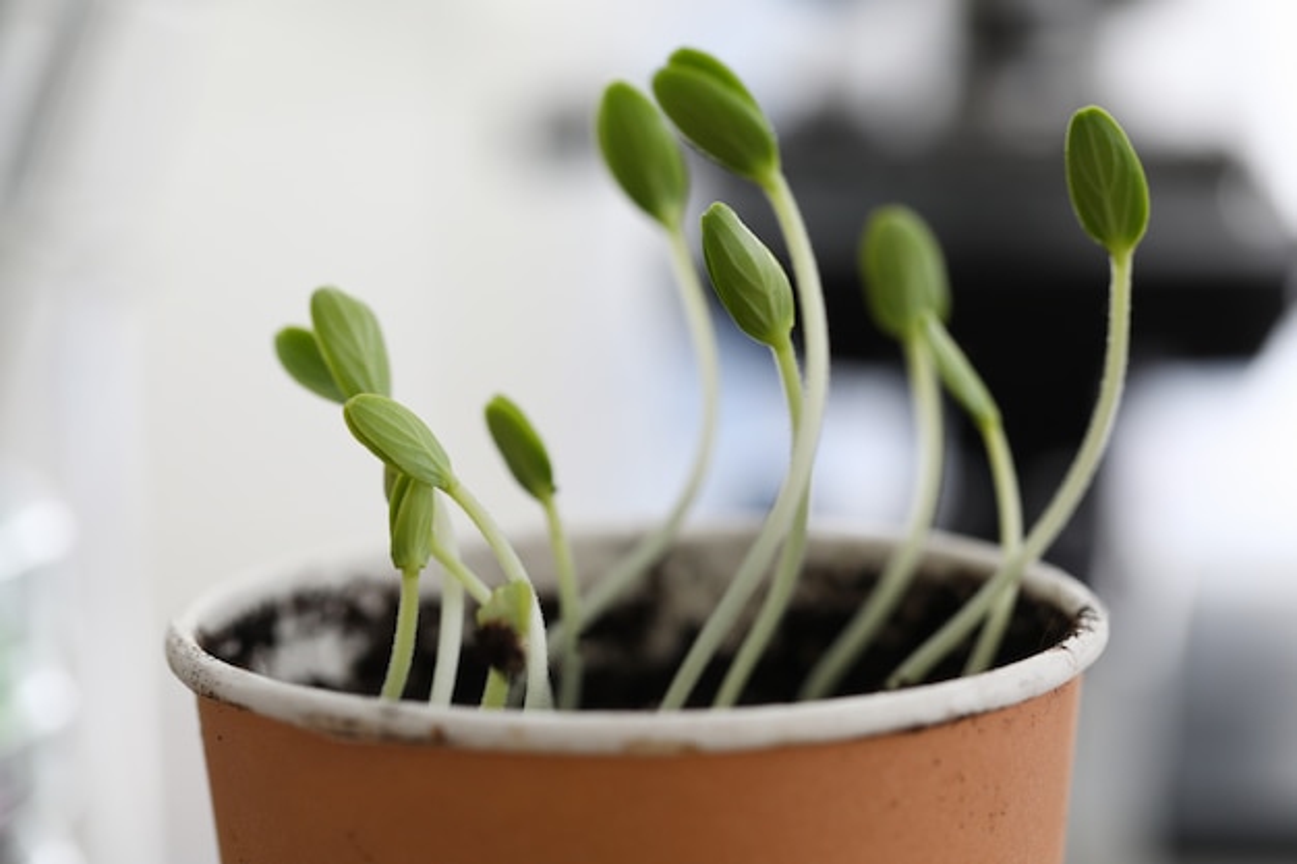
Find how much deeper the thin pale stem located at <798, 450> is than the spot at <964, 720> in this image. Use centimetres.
About 3.2 cm
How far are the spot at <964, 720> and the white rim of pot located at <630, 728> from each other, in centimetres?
About 3.1 cm
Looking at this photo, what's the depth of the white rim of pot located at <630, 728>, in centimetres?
About 17.5 cm
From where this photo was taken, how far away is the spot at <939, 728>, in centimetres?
About 18.4 cm
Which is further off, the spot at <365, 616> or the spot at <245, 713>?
The spot at <365, 616>
